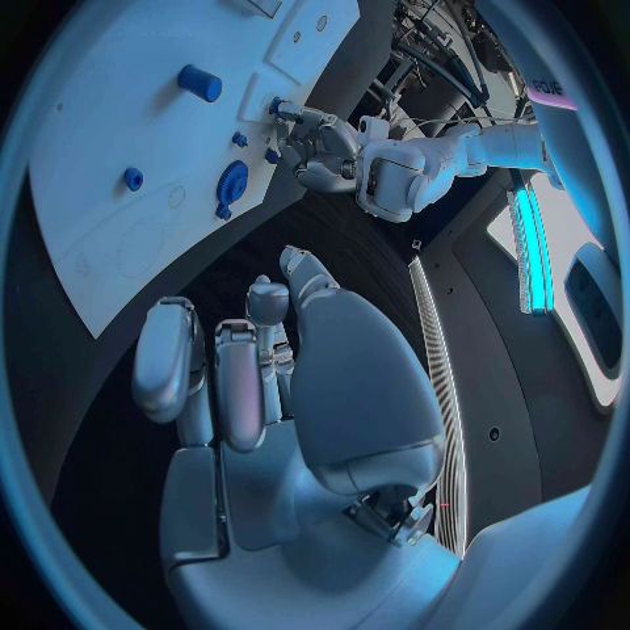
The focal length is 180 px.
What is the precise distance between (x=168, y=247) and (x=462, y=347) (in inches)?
83.10

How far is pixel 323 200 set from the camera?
1771 millimetres

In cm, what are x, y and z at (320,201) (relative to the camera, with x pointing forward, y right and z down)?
(173.9, 11.9, -97.1)

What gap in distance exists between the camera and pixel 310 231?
4.423 ft

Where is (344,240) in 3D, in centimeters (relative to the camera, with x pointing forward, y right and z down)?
(164.7, 33.9, -58.0)

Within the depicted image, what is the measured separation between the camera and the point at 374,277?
169.4cm

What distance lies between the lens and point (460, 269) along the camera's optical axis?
178.7 centimetres

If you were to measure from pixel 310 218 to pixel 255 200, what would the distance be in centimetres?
117.2

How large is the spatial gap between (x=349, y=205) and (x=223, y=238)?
88.40 inches

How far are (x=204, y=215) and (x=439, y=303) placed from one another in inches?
96.42

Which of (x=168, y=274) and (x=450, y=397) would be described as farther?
(x=450, y=397)

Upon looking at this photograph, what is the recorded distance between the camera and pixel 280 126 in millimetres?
229

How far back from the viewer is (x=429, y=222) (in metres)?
2.492

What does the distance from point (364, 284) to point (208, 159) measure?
4.889ft

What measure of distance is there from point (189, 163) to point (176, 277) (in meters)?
0.173

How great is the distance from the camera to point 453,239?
6.860 feet

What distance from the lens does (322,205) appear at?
1.708 metres

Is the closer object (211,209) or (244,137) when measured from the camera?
(244,137)

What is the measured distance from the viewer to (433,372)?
5.006 ft

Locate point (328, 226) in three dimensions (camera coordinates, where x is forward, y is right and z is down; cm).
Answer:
(158.7, 18.0, -67.2)

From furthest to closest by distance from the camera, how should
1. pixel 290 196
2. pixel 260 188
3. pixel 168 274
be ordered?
1. pixel 290 196
2. pixel 260 188
3. pixel 168 274

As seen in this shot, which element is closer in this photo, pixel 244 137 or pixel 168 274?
pixel 244 137

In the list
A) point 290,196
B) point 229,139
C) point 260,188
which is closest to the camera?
point 229,139
